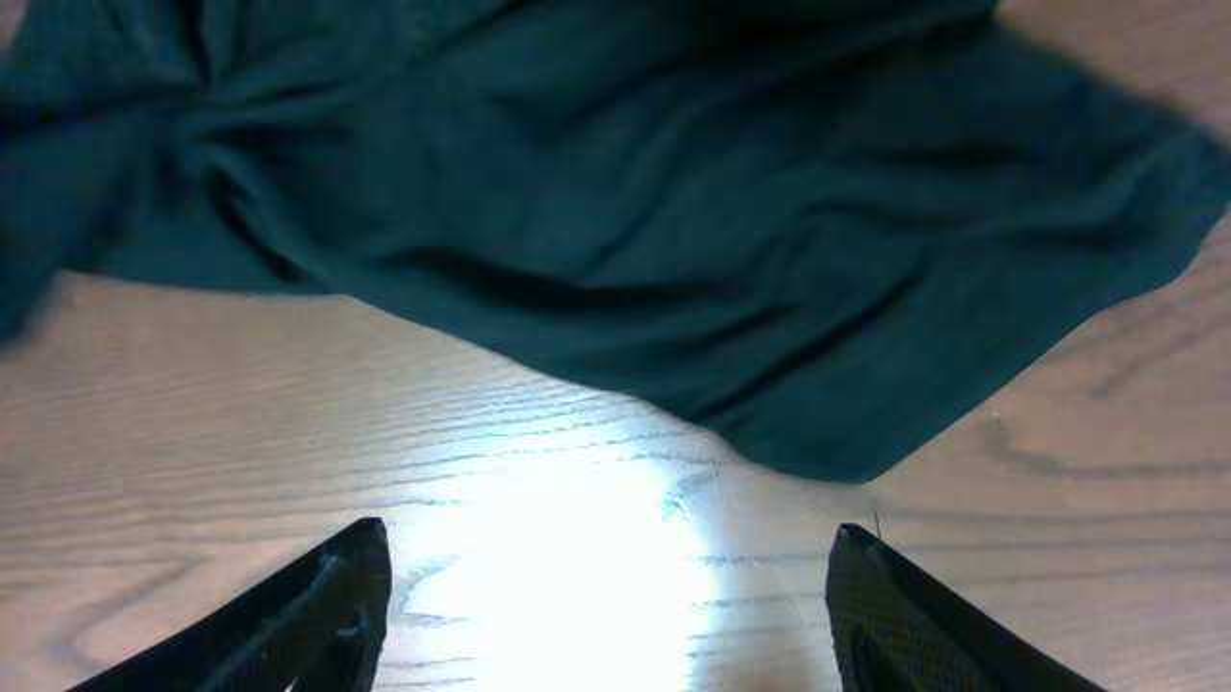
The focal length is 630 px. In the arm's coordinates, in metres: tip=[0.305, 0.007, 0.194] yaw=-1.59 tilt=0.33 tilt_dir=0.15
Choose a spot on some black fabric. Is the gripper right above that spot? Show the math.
Black fabric: pixel (776, 212)
Spot straight below the gripper: (637, 373)
Gap right in the picture ≈ 0.063 m
Gap up in the picture ≈ 0.075 m
Picture right, in the arm's axes = (cos(yaw), sin(yaw)) = (cos(-1.59), sin(-1.59)) = (-0.019, -1.000)
Picture up, in the arm's axes = (-sin(yaw), cos(yaw)) = (1.000, -0.019)
Move = gap right × picture right + gap up × picture up = 0.063 × (-0.019, -1.000) + 0.075 × (1.000, -0.019) = (0.074, -0.064) m
Goal = tip + move = (0.305, 0.007) + (0.074, -0.064) = (0.379, -0.057) m
Distance to move = √(0.074² + (-0.064)²) = 0.098 m
Lined up (within 0.02 m)? 0.098 ≥ 0.02, so no
